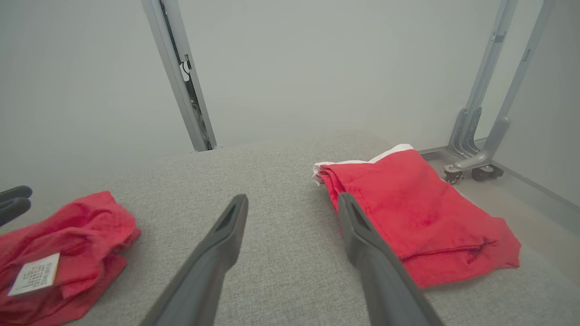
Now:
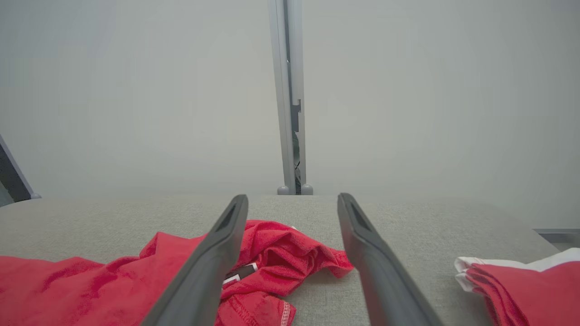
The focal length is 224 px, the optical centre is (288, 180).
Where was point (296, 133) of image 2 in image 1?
[192, 89]
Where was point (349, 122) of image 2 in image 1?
[245, 75]
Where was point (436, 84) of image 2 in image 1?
[316, 31]
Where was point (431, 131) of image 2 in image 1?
[319, 77]
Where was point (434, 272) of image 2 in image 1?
[305, 183]
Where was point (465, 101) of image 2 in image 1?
[343, 46]
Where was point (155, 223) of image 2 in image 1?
[35, 205]
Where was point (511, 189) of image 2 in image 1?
[390, 121]
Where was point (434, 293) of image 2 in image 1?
[302, 196]
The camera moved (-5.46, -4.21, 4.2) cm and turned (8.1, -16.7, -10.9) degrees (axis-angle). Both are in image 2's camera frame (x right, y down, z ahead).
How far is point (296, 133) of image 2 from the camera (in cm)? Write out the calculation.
Match in image 1: (192, 89)
Lens distortion: small
Corrected for the turn = (192, 89) rotated by (-8.1, 16.7, 10.9) degrees = (278, 120)
Parallax in x = 278 - 296 = -18 px
Pixels from centre = 278 - 288 = -10 px
Depth = (focal length * move right - pixels from centre * move ahead) / parallax = (224 * (-5.46) - (-10) * 4.2) / (-18) = (-1223.04 - (-42)) / (-18) = -1181.04 / (-18) = 65.6 cm
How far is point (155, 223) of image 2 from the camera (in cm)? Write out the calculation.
Match in image 1: (35, 205)
Lens distortion: too large to triangulate
Depth by eye ≈ 34.7 cm
